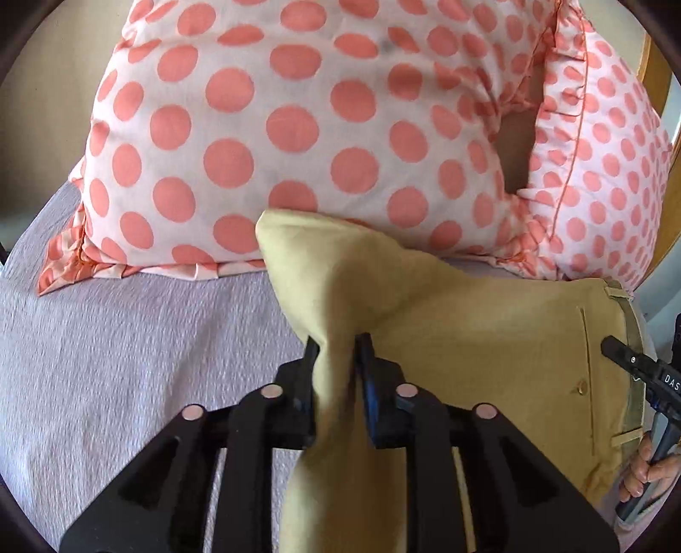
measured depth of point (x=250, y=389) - 12.3 cm
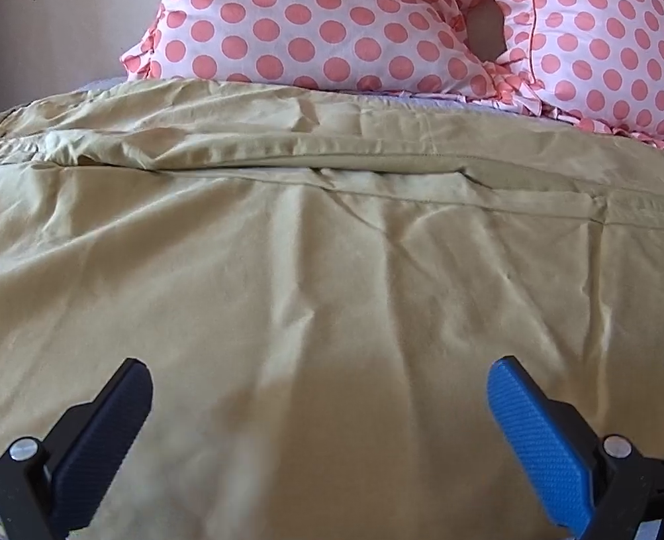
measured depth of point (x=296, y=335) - 14.1 cm
